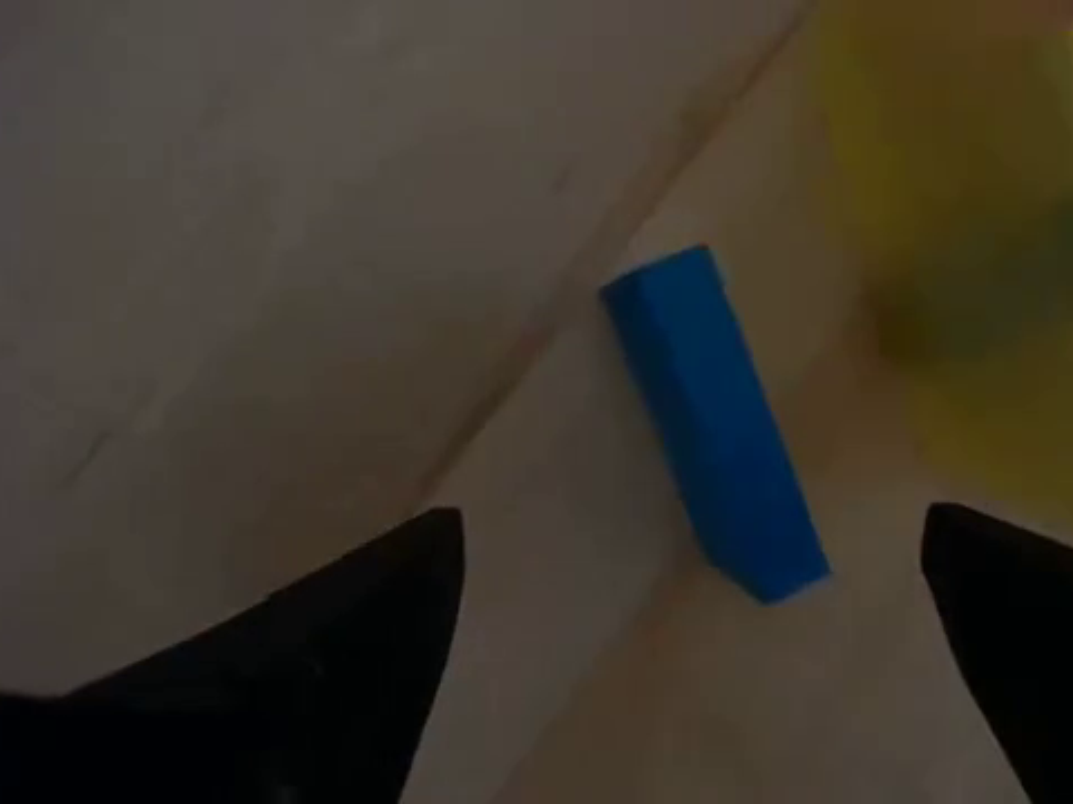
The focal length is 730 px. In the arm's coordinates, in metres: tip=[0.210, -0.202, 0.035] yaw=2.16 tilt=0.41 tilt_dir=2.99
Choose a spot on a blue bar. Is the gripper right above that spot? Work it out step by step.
Blue bar: at (716, 425)
Going straight down, the gripper lands at: (628, 492)
Offset right in the image ≈ 0.006 m
Offset up in the image ≈ 0.015 m
Image right, in the arm's axes = (cos(yaw), sin(yaw)) = (cos(2.16), sin(2.16)) = (-0.556, 0.831)
Image up, in the arm's axes = (-sin(yaw), cos(yaw)) = (-0.831, -0.556)
Move = offset right × image right + offset up × image up = 0.006 × (-0.556, 0.831) + 0.015 × (-0.831, -0.556) = (-0.016, -0.003) m
Goal = tip + move = (0.210, -0.202) + (-0.016, -0.003) = (0.194, -0.205) m
Distance to move = √((-0.016)² + (-0.003)²) = 0.016 m
Lined up (within 0.02 m)? 0.016 < 0.02, so yes
